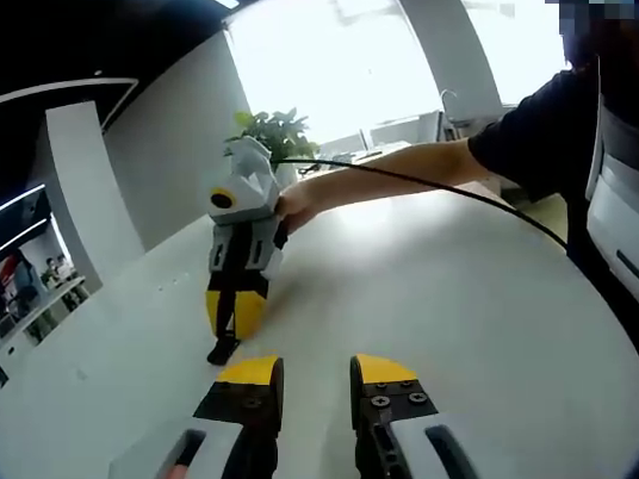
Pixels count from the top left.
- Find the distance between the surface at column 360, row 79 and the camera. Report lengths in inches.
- Somewhere near 74.7 in.
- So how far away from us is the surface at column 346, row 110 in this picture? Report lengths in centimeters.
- 205.1 cm, roughly.
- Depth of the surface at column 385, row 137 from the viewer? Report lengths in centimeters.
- Somewhere near 205.3 cm.
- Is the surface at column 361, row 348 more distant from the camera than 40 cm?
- no
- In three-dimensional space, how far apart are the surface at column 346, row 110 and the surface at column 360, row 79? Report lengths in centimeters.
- Close to 32.8 cm.
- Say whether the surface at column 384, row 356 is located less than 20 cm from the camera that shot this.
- yes
